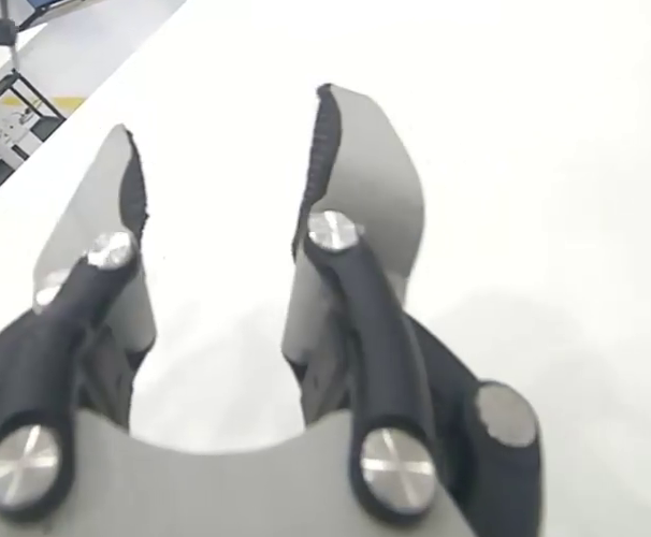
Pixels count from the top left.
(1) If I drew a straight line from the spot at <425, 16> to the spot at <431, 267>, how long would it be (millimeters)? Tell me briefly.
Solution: Just about 190 millimeters.
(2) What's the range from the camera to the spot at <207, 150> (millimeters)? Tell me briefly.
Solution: I'd say 336 millimeters.
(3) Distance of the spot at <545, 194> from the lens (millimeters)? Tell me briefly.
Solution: The depth is 210 millimeters.
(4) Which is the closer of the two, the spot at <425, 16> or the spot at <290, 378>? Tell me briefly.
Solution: the spot at <290, 378>
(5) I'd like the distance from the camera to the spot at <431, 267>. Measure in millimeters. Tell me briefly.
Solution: The depth is 215 millimeters.
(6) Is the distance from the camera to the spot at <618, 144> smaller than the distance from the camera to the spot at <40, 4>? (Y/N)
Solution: Y
